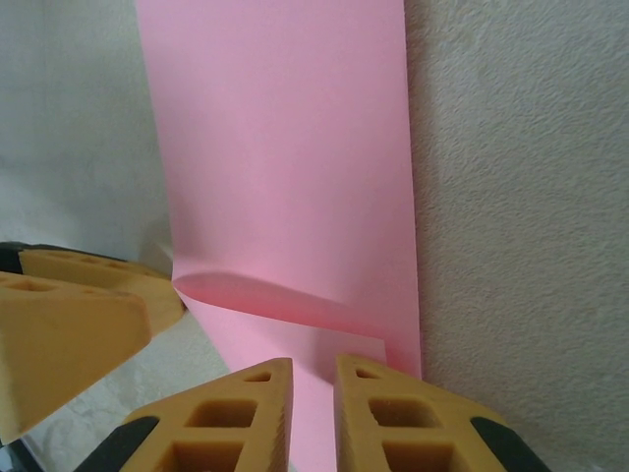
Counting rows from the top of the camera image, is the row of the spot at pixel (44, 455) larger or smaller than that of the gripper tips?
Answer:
larger
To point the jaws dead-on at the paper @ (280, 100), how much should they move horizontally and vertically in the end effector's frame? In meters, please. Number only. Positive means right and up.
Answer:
-0.010, 0.058
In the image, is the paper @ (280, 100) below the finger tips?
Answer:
no
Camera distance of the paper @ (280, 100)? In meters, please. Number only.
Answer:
0.104
